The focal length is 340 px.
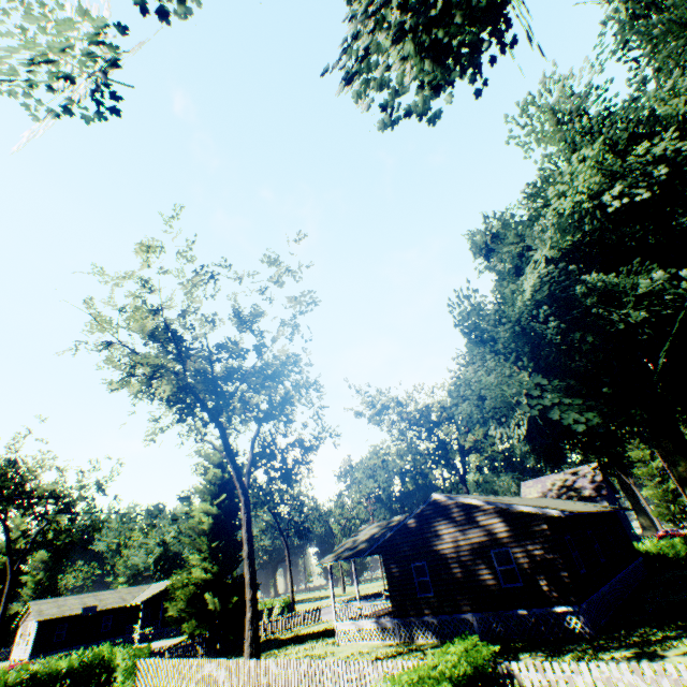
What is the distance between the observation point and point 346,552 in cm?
2405

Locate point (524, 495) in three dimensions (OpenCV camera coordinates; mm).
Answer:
(28089, 23588, 53344)

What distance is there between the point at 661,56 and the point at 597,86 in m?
5.38

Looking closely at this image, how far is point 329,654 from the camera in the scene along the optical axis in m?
19.6

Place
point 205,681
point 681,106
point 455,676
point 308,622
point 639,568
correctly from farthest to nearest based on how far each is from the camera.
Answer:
point 308,622, point 639,568, point 681,106, point 205,681, point 455,676

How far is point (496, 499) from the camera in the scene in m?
20.1

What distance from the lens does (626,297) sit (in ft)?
49.4

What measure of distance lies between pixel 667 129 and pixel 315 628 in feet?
141

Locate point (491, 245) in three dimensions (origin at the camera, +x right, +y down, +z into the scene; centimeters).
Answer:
(1050, -699, 2444)

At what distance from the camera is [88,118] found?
7.55 metres

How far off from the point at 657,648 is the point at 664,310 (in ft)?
41.2

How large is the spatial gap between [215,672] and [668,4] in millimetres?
31058

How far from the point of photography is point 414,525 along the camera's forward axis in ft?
68.3

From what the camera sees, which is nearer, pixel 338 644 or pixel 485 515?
pixel 485 515

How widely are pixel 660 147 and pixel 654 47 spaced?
3.99 m

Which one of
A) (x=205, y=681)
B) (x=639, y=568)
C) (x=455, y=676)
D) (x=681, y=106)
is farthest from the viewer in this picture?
(x=639, y=568)

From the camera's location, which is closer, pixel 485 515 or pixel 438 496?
pixel 485 515

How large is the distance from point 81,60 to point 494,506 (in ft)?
74.2

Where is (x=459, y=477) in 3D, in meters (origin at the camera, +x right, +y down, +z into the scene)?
(13.51, 15.50, 39.84)

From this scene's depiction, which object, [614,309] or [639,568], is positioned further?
[639,568]

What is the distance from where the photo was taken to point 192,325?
18438 millimetres

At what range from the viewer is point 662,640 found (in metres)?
12.2

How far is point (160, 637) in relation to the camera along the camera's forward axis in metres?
48.1
